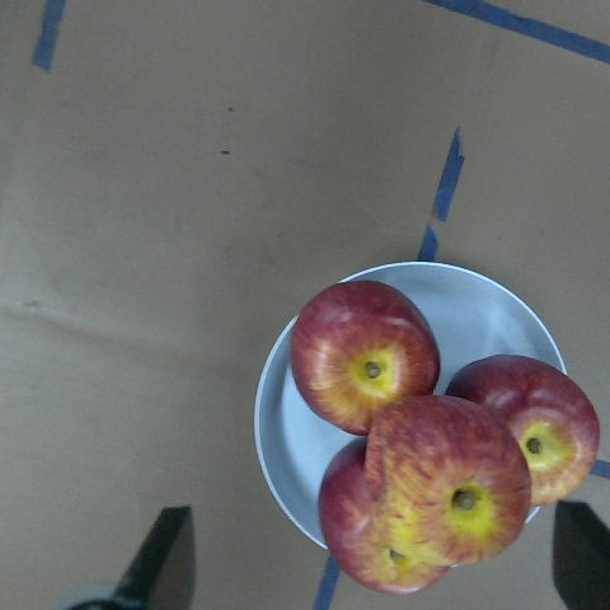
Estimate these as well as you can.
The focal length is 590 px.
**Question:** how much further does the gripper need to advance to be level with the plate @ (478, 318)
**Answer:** 188 millimetres

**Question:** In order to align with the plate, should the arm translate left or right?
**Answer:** Right

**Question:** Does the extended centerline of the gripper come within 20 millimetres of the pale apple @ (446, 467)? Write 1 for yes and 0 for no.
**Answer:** 0

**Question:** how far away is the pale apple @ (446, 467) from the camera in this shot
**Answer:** 223 millimetres

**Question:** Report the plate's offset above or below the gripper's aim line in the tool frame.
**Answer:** 33 millimetres up

